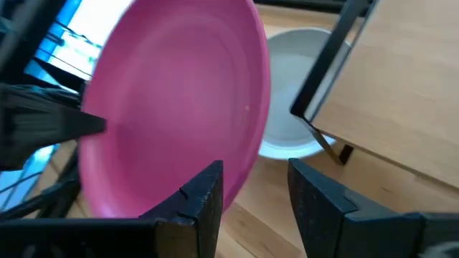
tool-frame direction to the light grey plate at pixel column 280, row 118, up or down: Down.
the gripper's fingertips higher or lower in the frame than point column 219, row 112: Lower.
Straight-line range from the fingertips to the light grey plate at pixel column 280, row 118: 24 centimetres.
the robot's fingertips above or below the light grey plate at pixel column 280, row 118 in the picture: Below.
